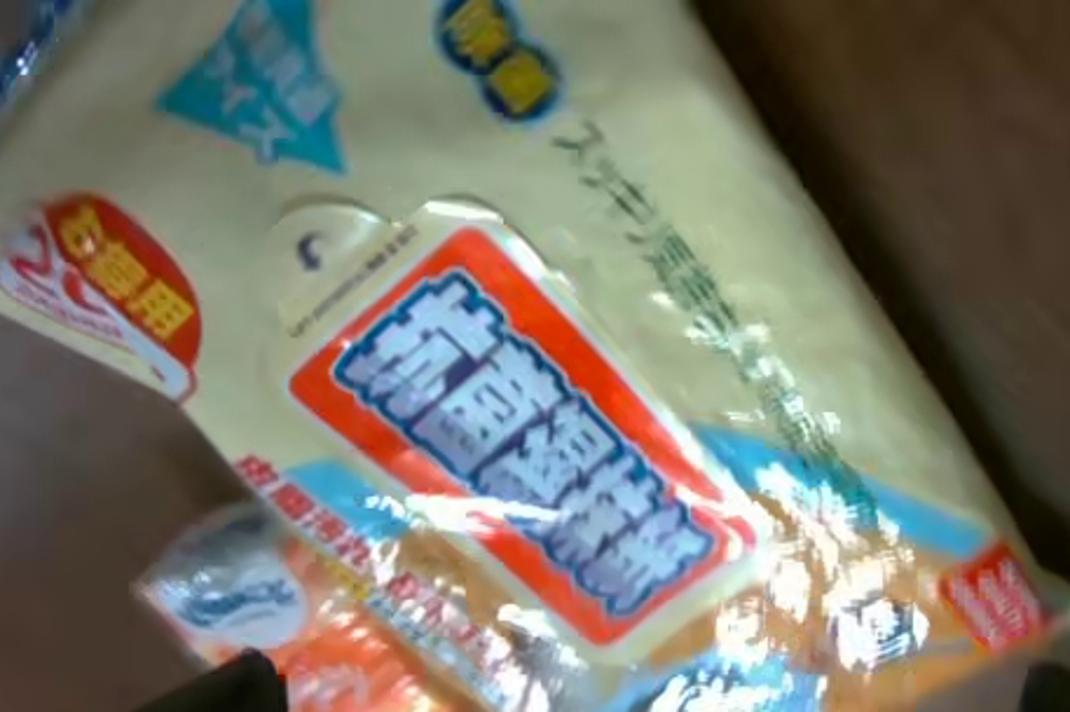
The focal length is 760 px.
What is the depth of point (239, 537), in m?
0.173
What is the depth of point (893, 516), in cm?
15.2
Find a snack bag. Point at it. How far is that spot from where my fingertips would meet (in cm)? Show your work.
Where the fingertips would meet: pixel (644, 698), depth ≈ 9.5 cm
Snack bag: pixel (422, 226), depth ≈ 11.6 cm
Forward = object depth - fingertip depth = 11.6 - 9.5 = 2.1 cm
Right of the fingertips ≈ -3.4 cm
Down from the fingertips ≈ -6.4 cm
Total distance = sqrt(forward^2 + right^2 + down^2) = sqrt(2.1^2 + (-3.4)^2 + (-6.4)^2) = 7.5 cm
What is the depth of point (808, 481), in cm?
14.7
